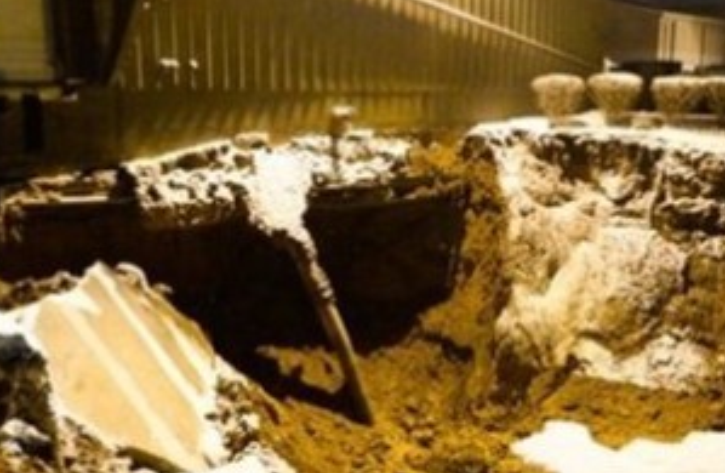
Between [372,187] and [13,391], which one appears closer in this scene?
[13,391]

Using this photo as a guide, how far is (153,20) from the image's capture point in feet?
27.3

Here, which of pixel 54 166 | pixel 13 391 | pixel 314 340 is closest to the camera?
pixel 13 391

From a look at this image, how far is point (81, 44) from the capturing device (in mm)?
8201

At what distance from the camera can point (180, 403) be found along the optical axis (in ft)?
22.3

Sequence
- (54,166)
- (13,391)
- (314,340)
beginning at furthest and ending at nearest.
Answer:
(314,340) → (54,166) → (13,391)

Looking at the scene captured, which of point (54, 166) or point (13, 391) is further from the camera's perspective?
point (54, 166)

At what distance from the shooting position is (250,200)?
29.0 feet

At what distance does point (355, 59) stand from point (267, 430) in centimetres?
506

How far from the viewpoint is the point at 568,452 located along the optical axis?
17.9 ft

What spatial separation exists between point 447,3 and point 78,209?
6175mm

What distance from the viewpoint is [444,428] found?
8.78 m

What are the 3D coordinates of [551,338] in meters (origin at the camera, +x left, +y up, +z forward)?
(-2.32, -1.24, 9.00)

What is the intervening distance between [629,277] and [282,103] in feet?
15.6

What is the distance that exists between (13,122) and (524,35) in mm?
8236

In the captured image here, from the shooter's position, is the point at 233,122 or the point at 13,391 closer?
the point at 13,391

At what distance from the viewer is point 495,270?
32.9 feet

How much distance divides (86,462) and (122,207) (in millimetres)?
3226

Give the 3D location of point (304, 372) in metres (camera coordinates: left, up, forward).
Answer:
(0.63, -1.57, 9.07)

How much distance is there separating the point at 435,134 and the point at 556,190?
7.04ft

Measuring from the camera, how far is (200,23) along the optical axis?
8.67m

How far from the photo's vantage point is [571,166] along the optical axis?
9798 millimetres

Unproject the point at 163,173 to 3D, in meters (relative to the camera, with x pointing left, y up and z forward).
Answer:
(2.06, 0.69, 8.41)
